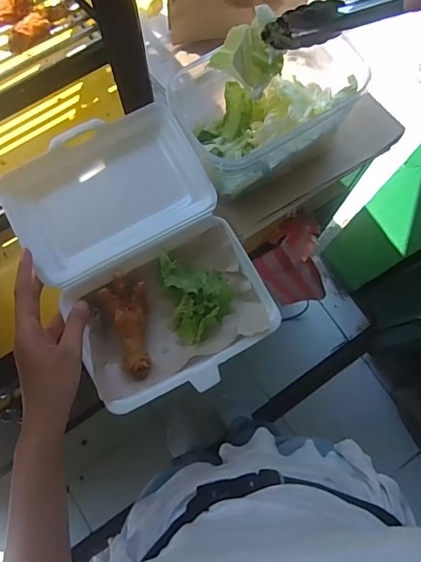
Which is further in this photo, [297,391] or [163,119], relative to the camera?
[297,391]

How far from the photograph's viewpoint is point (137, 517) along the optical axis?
48.0 cm

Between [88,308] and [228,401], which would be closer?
[88,308]

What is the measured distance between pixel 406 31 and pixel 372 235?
98.4cm

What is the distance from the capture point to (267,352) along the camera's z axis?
1.347 metres

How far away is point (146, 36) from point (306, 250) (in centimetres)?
38.8

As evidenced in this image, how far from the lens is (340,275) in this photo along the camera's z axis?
139.2 cm

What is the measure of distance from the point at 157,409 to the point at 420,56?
1.511m

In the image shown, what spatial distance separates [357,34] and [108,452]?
1677 millimetres

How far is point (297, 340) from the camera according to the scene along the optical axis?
1.371 meters

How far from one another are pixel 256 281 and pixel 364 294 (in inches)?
37.77

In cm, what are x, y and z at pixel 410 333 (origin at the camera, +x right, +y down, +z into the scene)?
(51.6, 13.2, 119.0)

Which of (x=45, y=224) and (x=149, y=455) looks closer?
(x=45, y=224)

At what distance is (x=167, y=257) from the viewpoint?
448 mm

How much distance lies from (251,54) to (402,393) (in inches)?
43.45

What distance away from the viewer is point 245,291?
1.483 ft

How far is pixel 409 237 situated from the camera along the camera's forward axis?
0.971m

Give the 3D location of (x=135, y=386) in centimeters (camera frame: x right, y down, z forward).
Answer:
(-7.0, 9.7, 42.3)

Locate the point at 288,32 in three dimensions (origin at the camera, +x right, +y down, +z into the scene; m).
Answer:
(0.073, -0.230, 0.406)

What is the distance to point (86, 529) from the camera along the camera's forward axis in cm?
123.2

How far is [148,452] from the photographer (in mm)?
1295
